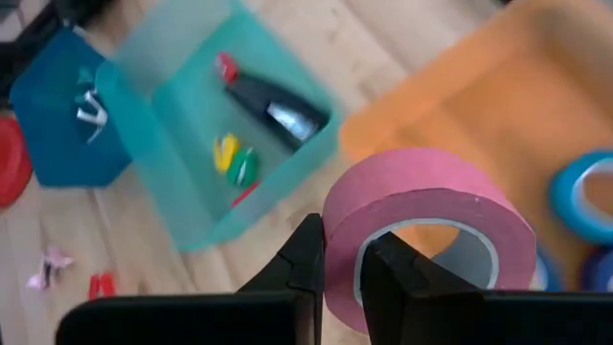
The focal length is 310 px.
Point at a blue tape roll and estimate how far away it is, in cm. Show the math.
Location: (584, 219)
Endpoints: (580, 157), (580, 236)
Size in the image = 236 − 157 = 79 px
Real size ≈ 5.5 cm
Distance from the camera = focal length × real size / size in the image = 310 × 5.5 / 79 = 21.6 cm
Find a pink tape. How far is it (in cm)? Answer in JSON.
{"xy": [405, 185], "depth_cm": 8.2}
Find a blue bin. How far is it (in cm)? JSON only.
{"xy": [73, 162], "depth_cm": 34.9}
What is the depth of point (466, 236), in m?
0.098
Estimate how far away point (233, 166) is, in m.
0.324
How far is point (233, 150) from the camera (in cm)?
32.8
